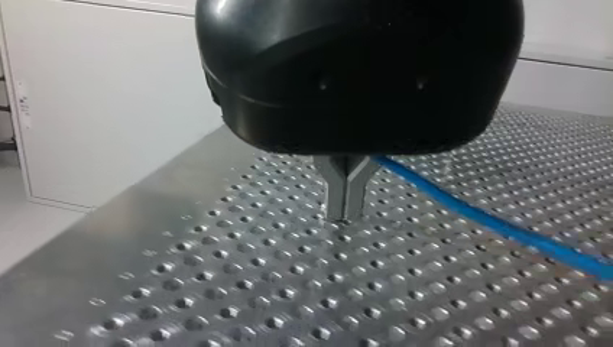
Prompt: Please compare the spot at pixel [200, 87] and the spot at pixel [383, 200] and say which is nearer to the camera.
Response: spot at pixel [383, 200]

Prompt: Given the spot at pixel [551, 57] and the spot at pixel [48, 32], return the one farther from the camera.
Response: spot at pixel [48, 32]

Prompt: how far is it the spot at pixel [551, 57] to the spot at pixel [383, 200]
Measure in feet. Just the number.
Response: 3.3

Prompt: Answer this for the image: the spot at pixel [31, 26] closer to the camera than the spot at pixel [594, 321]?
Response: No

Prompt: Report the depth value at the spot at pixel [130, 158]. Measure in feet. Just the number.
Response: 4.6

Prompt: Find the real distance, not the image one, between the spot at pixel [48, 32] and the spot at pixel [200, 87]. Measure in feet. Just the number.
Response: 1.6

